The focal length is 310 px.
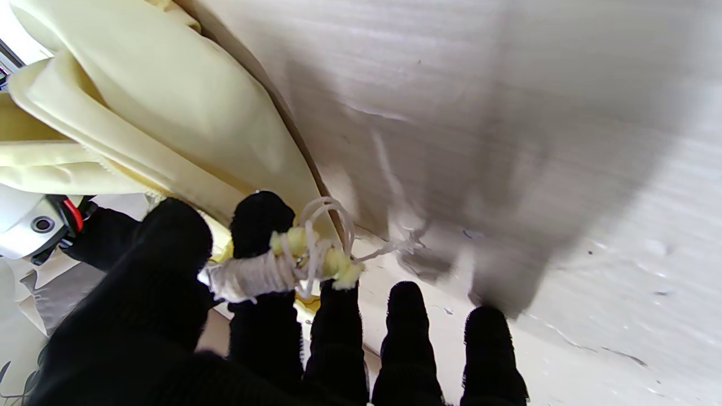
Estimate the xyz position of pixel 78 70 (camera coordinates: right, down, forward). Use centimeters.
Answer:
(-8.7, -4.5, 9.8)

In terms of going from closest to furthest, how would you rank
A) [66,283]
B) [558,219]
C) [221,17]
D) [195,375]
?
[195,375] < [558,219] < [221,17] < [66,283]

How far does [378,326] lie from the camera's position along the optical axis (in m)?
0.35

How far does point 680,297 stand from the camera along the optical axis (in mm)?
77

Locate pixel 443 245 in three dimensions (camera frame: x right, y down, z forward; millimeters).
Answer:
(41, 15, 131)

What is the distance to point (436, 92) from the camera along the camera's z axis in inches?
3.13

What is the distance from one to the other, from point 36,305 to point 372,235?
0.77 m

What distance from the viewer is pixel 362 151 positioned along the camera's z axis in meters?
0.12

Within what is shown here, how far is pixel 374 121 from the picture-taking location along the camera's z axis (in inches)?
4.02

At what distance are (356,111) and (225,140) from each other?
51 millimetres

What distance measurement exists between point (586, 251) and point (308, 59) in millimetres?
101

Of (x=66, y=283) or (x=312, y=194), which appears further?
(x=66, y=283)

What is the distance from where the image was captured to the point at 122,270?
0.06 m

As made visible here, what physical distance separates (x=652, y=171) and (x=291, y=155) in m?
0.11

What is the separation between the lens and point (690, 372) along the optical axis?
9.4 centimetres

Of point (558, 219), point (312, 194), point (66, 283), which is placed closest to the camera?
point (558, 219)

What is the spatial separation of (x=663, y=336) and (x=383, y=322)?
0.25 meters

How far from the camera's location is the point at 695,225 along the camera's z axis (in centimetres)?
6.3

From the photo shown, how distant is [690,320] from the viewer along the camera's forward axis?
80 millimetres

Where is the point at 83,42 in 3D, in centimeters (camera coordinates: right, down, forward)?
(-8.5, -5.4, 9.8)

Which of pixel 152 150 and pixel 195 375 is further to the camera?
pixel 152 150

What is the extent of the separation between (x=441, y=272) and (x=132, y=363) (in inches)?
5.09

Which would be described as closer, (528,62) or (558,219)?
(528,62)
